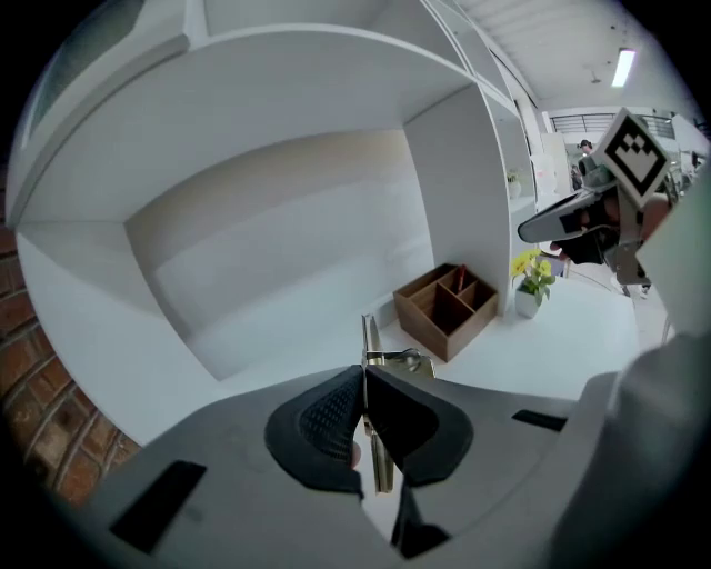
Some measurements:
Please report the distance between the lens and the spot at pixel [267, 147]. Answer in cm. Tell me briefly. Estimated at 30.3 cm.
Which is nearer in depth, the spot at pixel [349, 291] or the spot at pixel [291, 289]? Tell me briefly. It looks like the spot at pixel [291, 289] is nearer.
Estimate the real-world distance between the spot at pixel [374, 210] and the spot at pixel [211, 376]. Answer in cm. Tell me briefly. roughly 62.6 cm
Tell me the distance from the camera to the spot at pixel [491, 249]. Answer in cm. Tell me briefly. About 30.4 cm.
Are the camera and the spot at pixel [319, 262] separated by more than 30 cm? yes
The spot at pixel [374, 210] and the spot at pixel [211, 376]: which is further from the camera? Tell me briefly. The spot at pixel [374, 210] is the farther one.
